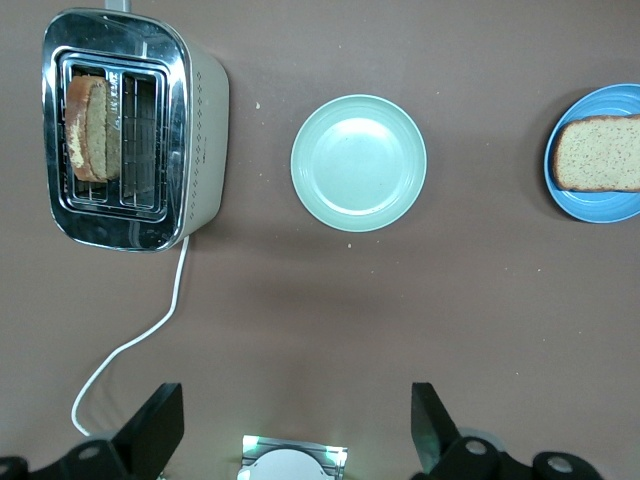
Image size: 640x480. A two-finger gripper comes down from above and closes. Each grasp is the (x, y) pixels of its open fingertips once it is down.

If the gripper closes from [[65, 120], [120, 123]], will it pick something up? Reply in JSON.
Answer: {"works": true}

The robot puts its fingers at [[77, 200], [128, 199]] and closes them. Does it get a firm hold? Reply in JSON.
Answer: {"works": false, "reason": "misses"}

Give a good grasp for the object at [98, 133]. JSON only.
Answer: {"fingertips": [[62, 125], [123, 119]]}

